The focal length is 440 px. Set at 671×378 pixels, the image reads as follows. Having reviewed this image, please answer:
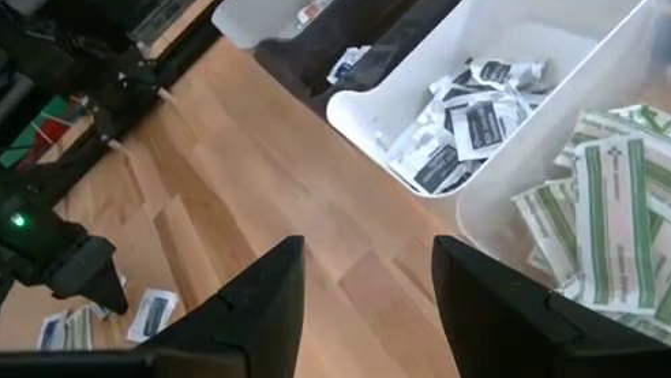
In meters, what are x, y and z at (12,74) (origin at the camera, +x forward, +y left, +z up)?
(0.922, 0.692, 0.246)

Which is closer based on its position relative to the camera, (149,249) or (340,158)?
(340,158)

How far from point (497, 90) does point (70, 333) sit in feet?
1.67

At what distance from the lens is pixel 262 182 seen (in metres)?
0.45

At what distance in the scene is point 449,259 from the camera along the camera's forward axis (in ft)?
0.30

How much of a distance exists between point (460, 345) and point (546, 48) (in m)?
0.33

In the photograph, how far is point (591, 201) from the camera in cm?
23.4

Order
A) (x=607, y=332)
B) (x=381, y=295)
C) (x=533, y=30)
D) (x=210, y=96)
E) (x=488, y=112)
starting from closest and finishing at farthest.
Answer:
(x=607, y=332) < (x=488, y=112) < (x=381, y=295) < (x=533, y=30) < (x=210, y=96)

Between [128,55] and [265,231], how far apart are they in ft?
1.69

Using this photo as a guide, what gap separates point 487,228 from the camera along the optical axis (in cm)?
25.7

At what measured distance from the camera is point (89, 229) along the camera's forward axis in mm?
587

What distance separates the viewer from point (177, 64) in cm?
67.0

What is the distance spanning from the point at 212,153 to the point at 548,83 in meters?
0.37

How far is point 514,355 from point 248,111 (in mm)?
494

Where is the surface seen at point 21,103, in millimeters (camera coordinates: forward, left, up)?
(870, 634, 173)

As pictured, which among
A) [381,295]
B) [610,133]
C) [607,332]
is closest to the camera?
[607,332]

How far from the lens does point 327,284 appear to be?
1.156 feet

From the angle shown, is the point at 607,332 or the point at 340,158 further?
the point at 340,158

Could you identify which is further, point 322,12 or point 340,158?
point 322,12

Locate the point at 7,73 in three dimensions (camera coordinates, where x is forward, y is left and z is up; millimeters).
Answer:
(921, 703, 248)

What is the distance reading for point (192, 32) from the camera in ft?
2.29

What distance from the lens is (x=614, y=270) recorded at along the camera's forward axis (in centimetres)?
22.2

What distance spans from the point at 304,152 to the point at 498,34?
0.21 metres
